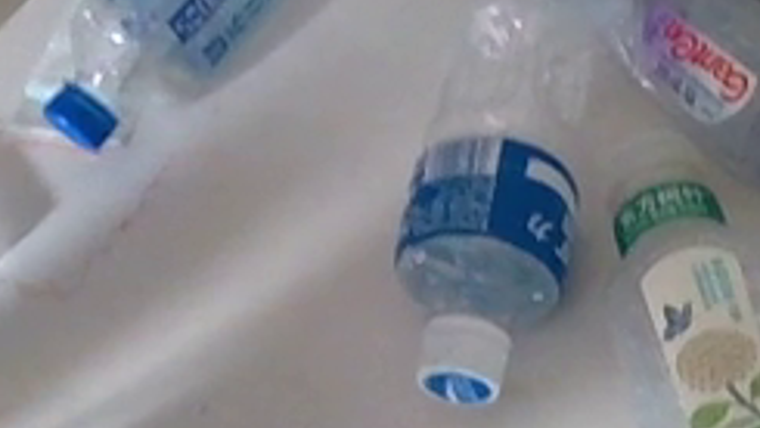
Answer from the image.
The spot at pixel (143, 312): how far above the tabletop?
0.0 in
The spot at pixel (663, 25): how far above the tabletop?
2.0 in
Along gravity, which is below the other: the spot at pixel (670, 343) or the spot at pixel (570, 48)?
The spot at pixel (570, 48)
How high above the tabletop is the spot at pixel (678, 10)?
2.0 in
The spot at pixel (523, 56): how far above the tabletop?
1.6 in
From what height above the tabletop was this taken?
15.1 in
